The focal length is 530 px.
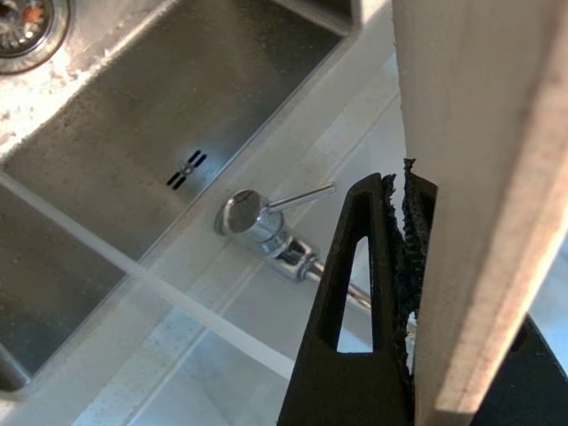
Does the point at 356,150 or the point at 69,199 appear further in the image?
the point at 356,150

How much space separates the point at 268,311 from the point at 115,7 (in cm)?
35.9

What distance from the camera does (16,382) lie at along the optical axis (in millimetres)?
488

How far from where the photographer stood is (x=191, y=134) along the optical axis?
0.568m

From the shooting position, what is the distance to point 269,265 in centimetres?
54.6

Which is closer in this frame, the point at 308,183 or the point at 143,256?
the point at 143,256

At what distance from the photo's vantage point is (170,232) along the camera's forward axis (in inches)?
21.03

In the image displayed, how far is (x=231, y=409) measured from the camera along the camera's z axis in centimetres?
54.7

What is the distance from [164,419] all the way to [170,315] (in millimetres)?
104

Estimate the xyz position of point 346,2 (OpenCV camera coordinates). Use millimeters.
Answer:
(68, -230, 574)

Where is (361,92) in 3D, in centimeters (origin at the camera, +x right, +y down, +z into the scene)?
(9.9, -15.4, 67.4)

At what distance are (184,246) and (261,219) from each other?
0.333ft

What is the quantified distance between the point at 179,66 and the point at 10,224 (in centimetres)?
23.2

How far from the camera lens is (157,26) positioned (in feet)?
2.026

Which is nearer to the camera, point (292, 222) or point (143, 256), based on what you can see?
point (143, 256)

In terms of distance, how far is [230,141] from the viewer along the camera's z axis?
0.563 metres

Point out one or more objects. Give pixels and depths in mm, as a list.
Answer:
- sink (171,126): 573 mm

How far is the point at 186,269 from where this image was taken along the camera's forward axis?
1.871ft
